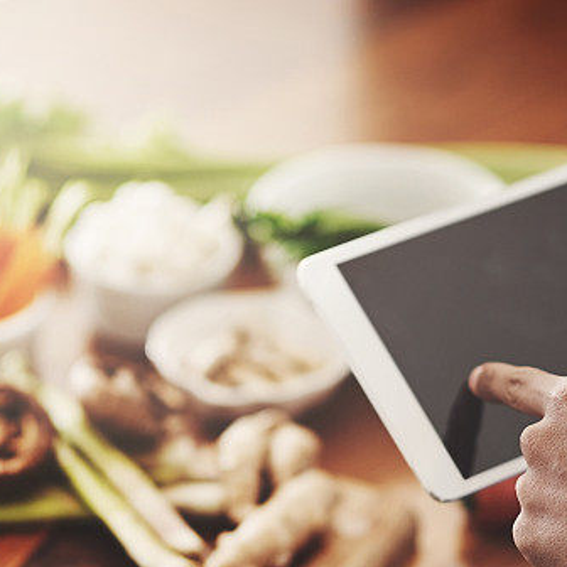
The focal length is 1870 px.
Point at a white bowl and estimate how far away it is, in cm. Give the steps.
Pixel: (373, 181)
Edge pixels: (248, 191), (498, 178)
Apparent size = √((498 - 248)² + (191 - 178)²) = 250 px
Real size ≈ 15.3 cm
Distance from the camera = focal length × real size / apparent size = 1870 × 15.3 / 250 = 114.4 cm
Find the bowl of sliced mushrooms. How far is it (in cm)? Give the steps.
Pixel: (247, 353)
Edge pixels: (145, 341), (346, 367)
Apparent size = √((346 - 145)² + (367 - 341)²) = 203 px
Real size ≈ 11.3 cm
Distance from the camera = focal length × real size / apparent size = 1870 × 11.3 / 203 = 104.1 cm
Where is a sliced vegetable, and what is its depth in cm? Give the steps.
Pixel: (108, 464)
Edge pixels: (5, 358), (199, 559)
Apparent size = √((199 - 5)² + (559 - 358)²) = 279 px
Real size ≈ 14.7 cm
Distance from the camera = focal length × real size / apparent size = 1870 × 14.7 / 279 = 98.5 cm
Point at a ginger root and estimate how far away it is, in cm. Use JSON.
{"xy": [270, 535], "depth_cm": 94.0}
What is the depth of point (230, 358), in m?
1.036
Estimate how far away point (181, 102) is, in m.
1.320
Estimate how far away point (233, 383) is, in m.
1.027
